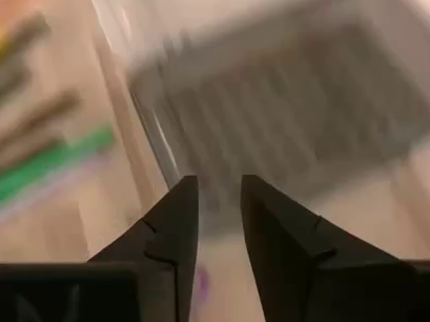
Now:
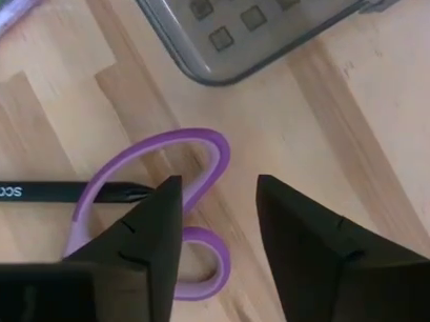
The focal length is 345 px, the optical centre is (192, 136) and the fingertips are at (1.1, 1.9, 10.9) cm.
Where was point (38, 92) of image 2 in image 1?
[84, 218]
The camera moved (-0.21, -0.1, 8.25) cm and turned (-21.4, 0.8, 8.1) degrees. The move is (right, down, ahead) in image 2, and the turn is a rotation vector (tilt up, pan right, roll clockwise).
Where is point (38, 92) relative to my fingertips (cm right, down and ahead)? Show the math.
Match in image 1: (84, 218)
Lens distortion: small
Corrected for the turn = (84, 218) rotated by (21.4, -0.8, -8.1) degrees = (85, 102)
Shift in x = 85 - 38 = 47 px
Pixels from centre = 85 - 192 = -107 px
Depth = (focal length * move right - pixels from centre * move ahead) / shift = (345 * (-0.21) - (-107) * 8.25) / 47 = (-72.45 - (-882.75)) / 47 = 810.3 / 47 = 17.2 cm
Right of the camera = (x - centre x) * depth / focal length = (38 - 192) * 17.2 / 345 = -7.7 cm
Down from the camera = (y - centre y) * depth / focal length = (92 - 136) * 17.2 / 345 = -2.2 cm
Offset = (right, down, depth) - fingertips = (-7.7, -2.2, 17.2) - (1.1, 1.9, 10.9) = (-8.8, -4.1, 6.3) cm
Would closing now pinch that exact spot? no
